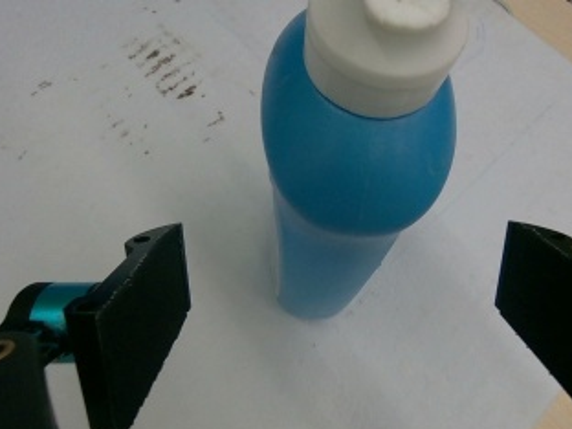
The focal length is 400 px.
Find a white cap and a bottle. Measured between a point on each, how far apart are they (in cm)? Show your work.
White cap: pixel (382, 46), depth ≈ 7.0 cm
Bottle: pixel (358, 103), depth ≈ 8.3 cm
Gap in the image plane ≈ 0.7 cm
Depth gap = 8.3 - 7.0 = 1.3 cm
Total distance = √(gap in the image plane² + depth gap²) = √(0.7² + 1.3²) = 1.5 cm
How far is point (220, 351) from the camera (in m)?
0.229
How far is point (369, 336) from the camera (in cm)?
23.8
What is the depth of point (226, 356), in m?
0.228
